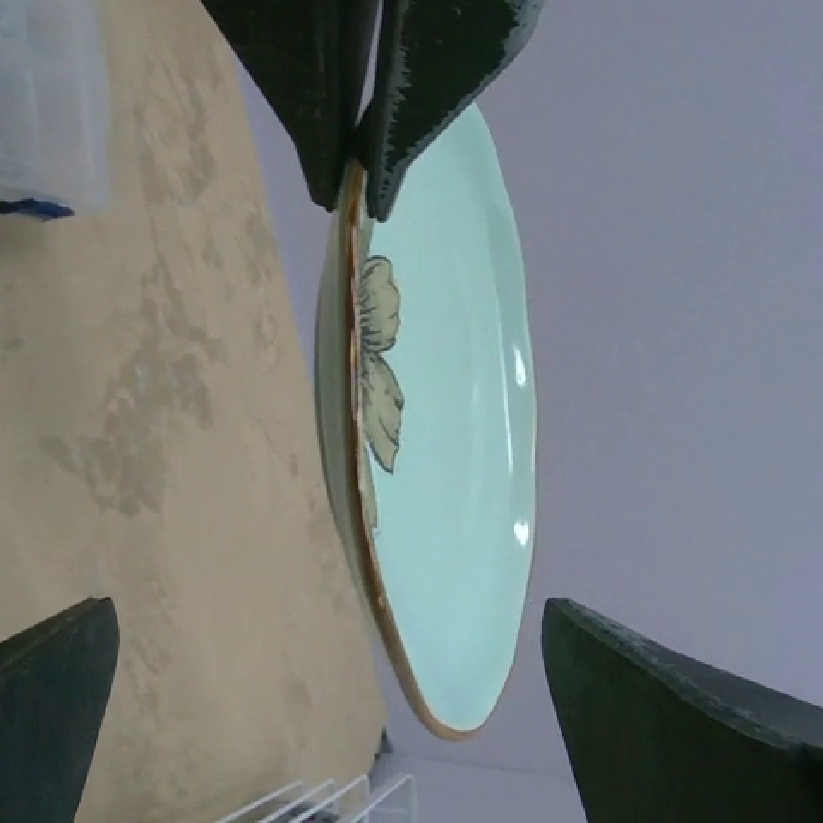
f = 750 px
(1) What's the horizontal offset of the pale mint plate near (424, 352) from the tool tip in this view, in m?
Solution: 0.031 meters right.
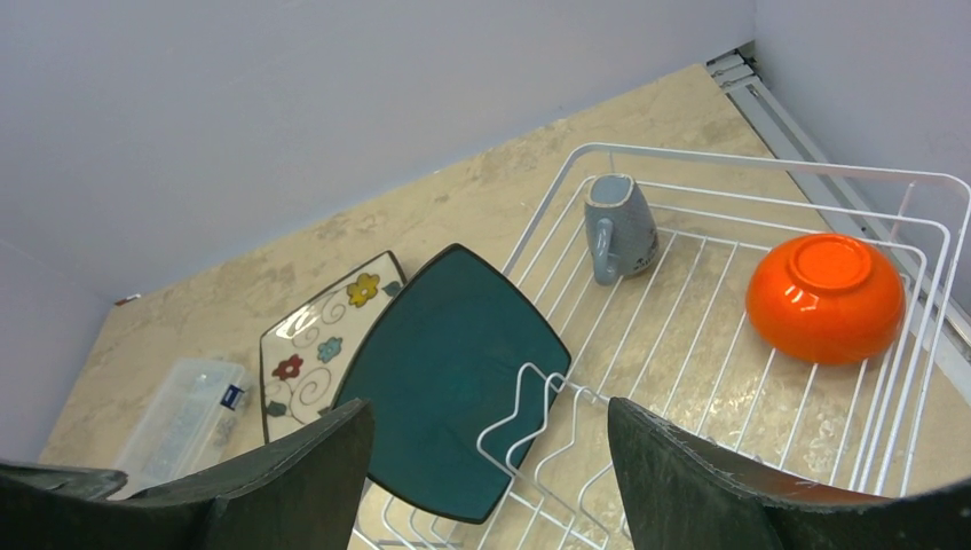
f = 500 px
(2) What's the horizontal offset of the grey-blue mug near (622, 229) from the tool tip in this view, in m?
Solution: 0.122 meters right.
